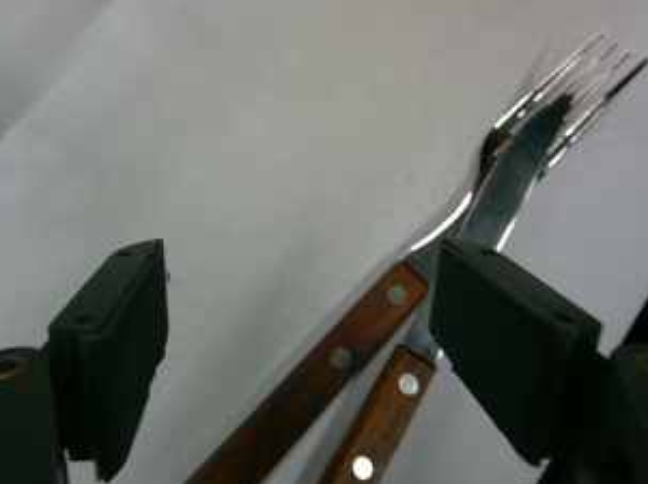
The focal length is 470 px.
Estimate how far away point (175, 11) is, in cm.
17.8
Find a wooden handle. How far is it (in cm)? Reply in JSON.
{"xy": [265, 435], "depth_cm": 14.1}
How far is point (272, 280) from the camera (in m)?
0.157
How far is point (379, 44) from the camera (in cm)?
17.7
